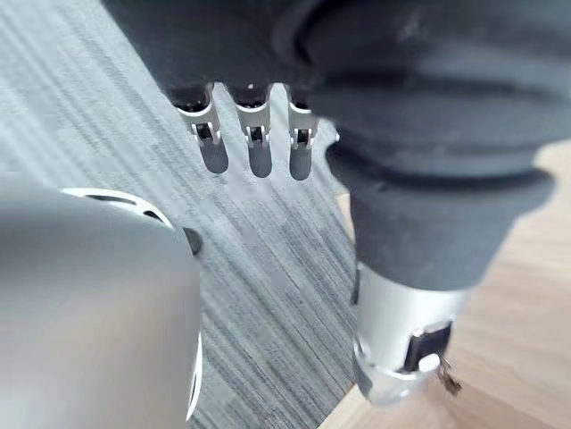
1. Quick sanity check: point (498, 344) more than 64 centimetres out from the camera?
no
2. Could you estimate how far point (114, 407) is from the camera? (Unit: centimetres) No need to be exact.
11 centimetres
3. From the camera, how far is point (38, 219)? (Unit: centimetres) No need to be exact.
12 centimetres
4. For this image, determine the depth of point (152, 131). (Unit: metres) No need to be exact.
0.55 metres
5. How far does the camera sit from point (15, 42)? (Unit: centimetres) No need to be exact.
47 centimetres
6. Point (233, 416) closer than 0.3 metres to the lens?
no
